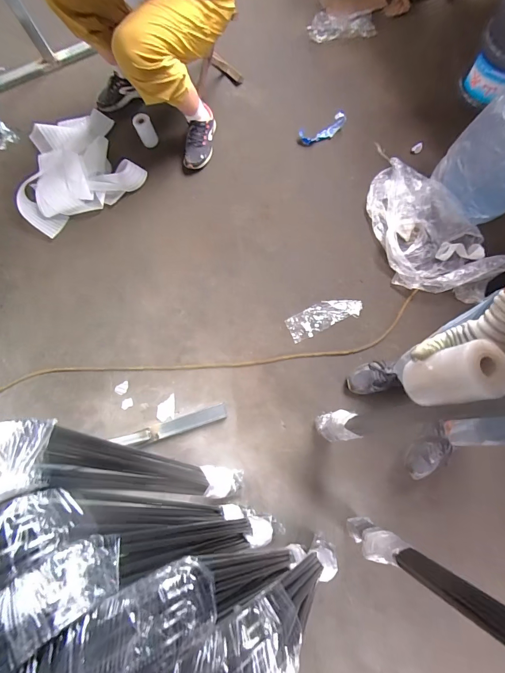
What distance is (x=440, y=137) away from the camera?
136.2 centimetres

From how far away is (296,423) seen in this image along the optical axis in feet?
3.536

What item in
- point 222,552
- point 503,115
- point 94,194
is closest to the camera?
point 222,552

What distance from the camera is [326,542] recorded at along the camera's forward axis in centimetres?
96.9

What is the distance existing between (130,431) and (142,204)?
87.6 cm

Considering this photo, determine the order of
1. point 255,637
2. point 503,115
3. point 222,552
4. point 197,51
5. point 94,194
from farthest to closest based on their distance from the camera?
point 94,194 > point 197,51 > point 503,115 > point 222,552 > point 255,637

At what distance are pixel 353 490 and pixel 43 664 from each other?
90.5 centimetres

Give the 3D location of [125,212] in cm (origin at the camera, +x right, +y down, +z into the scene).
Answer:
(-51.1, -49.7, 130.4)

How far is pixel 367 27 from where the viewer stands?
57.95 inches

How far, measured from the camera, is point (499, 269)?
3.572 ft

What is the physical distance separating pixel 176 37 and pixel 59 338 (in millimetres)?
1044

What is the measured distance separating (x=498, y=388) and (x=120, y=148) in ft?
5.295

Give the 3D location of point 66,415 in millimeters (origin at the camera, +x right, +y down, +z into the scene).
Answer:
(-632, 268, 1101)

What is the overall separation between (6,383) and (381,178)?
5.163 feet

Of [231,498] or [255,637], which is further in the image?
[231,498]

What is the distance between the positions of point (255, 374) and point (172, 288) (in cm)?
44.9

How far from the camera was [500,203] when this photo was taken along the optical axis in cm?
109.0

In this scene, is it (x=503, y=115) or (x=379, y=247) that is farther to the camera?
(x=379, y=247)

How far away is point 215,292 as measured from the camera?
1195 mm

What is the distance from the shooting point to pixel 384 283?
1.176 m

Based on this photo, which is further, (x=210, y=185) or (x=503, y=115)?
(x=210, y=185)

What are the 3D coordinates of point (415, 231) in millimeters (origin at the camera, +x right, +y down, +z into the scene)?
(590, -381, 1176)

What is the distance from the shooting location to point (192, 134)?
1.283 m
